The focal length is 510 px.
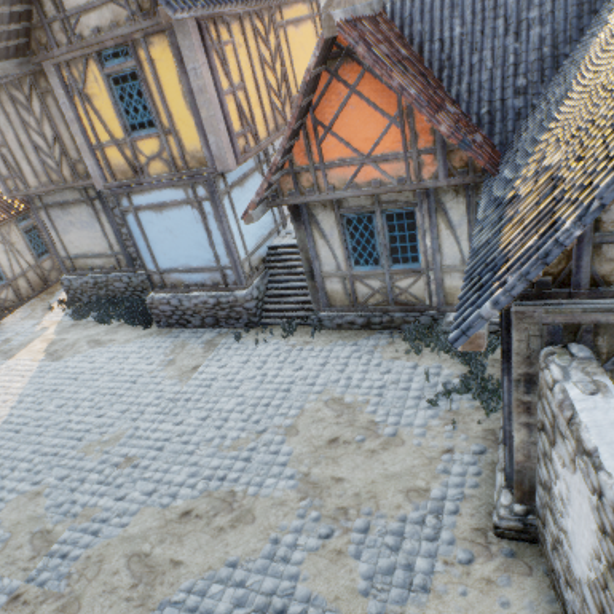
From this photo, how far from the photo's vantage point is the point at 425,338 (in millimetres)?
11184

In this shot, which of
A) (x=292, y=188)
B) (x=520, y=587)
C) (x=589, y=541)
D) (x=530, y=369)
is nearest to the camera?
(x=589, y=541)

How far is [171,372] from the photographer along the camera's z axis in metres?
12.4

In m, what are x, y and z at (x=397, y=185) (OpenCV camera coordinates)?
(1.68, -2.21, 9.73)

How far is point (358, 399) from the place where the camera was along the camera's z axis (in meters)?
9.96

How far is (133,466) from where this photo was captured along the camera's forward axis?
963cm

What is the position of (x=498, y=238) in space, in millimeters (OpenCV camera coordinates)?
(2097, -728, 5747)

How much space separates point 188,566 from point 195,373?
5337 mm

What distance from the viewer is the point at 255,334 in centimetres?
1294

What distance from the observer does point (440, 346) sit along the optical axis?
1074 cm

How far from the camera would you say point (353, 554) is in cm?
699

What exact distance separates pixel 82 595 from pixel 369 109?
9209 mm

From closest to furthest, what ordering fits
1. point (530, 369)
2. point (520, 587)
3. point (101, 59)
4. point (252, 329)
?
point (530, 369) → point (520, 587) → point (101, 59) → point (252, 329)

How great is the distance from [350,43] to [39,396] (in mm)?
10894

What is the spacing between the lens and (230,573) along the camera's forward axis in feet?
23.4

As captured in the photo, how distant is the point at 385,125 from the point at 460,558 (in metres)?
7.11

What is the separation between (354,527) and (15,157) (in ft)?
46.1

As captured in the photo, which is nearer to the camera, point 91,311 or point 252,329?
point 252,329

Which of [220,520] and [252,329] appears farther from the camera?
[252,329]

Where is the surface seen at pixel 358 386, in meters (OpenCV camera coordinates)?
(1.03, 1.66, 10.31)

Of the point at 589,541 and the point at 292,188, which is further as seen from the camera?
the point at 292,188

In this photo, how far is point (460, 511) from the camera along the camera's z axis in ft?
23.8

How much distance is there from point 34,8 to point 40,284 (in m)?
11.0
